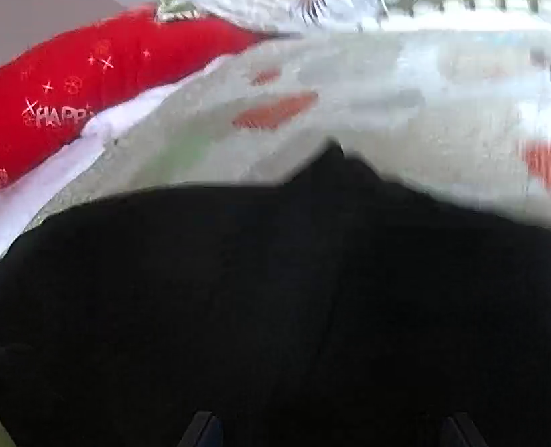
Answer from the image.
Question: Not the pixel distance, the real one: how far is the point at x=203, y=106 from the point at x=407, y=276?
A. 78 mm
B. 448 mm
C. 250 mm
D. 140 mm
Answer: B

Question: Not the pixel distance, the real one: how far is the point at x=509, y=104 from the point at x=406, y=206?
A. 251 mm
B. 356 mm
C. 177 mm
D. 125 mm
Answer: C

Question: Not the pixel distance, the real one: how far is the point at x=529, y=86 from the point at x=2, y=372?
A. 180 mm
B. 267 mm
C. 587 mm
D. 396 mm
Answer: D

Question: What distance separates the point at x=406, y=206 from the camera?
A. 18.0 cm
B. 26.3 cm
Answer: A

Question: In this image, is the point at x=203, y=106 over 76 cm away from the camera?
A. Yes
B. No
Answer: B

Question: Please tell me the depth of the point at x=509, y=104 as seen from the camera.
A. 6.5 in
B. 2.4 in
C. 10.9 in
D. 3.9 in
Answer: C

